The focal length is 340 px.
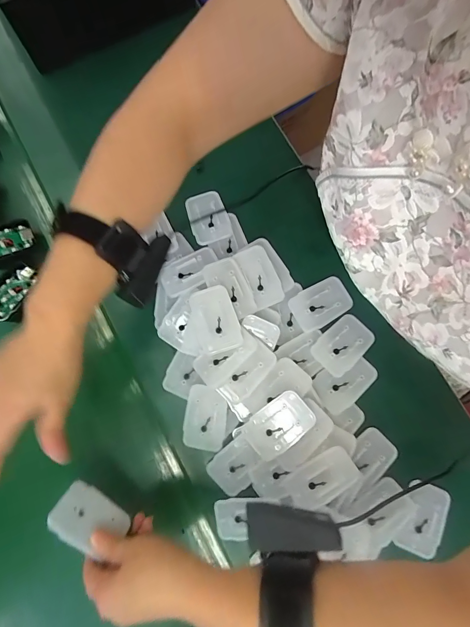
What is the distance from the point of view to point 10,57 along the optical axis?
1.545ft

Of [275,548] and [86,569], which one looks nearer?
[275,548]

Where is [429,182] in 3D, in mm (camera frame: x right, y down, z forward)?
(121, -82, 222)

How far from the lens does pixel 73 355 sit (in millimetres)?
270

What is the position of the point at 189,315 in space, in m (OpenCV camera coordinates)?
(-0.051, 0.002, 0.375)

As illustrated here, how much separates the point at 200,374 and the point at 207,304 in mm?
77

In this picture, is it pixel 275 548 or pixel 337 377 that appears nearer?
pixel 275 548

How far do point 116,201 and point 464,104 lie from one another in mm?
235

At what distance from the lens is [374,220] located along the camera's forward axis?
0.26 metres

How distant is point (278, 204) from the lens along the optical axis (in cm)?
40.2

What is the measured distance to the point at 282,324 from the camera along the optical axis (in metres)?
0.39

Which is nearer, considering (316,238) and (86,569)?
(86,569)

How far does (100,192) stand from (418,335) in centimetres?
26.9

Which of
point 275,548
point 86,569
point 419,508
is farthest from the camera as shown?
point 419,508

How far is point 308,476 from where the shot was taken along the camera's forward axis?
337 mm

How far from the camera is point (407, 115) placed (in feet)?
0.69

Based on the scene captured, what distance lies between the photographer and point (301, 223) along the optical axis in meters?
0.41

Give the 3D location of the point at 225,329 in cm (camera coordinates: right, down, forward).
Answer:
(-1.1, 1.7, 36.3)

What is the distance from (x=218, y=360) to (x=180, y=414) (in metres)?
0.07

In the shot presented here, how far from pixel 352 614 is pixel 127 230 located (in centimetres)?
31.3

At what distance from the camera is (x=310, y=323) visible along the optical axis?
15.14 inches

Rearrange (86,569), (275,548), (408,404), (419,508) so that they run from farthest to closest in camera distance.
(408,404) → (419,508) → (86,569) → (275,548)

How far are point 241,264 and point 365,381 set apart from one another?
0.18 meters
